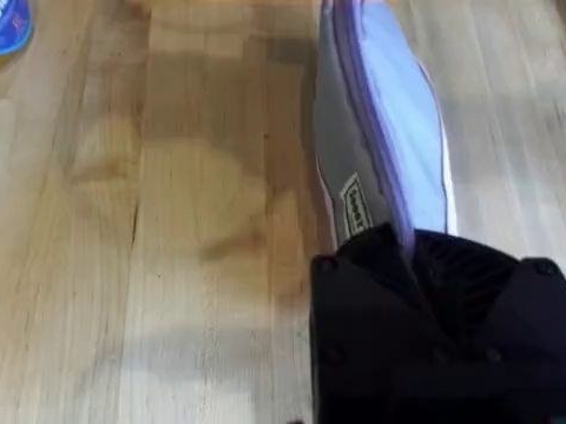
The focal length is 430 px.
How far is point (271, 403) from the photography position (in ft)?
0.861

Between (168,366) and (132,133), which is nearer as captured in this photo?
(168,366)

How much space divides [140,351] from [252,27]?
10.65 inches

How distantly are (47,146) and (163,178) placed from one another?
8.8cm

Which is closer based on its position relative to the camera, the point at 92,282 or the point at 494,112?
the point at 92,282

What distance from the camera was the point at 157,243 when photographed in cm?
29.7

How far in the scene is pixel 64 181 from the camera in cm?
31.1

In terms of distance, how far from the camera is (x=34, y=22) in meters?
0.361

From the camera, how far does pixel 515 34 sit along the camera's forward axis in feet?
1.243

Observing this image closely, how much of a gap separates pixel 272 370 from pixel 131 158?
0.181m

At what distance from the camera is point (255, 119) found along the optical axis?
0.335m

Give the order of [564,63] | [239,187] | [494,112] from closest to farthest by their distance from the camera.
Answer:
[239,187] < [494,112] < [564,63]

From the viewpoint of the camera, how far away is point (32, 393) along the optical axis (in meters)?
0.261

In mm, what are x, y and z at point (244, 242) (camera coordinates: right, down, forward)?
(-26, 21, 299)

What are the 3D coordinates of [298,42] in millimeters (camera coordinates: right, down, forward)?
(14, -143, 365)

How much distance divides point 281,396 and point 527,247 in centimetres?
20.3

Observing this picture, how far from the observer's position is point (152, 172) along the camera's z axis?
1.037ft
